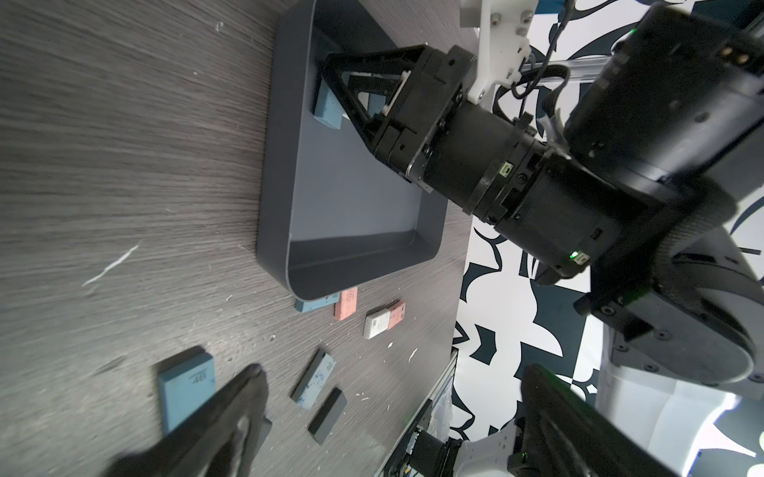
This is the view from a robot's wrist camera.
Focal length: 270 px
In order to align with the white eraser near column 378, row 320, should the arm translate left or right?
Left.

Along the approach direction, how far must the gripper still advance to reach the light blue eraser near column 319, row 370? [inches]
4.2in.

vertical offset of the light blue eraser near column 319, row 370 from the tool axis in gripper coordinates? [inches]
5.4in down.

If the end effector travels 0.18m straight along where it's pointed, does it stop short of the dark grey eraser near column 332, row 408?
No.

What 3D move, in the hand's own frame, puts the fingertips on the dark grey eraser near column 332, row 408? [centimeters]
5.9cm left, 19.8cm down, 10.9cm forward.

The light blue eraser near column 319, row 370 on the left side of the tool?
Yes.

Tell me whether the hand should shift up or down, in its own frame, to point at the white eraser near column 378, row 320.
Down.

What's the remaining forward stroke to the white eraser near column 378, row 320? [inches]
7.4in.

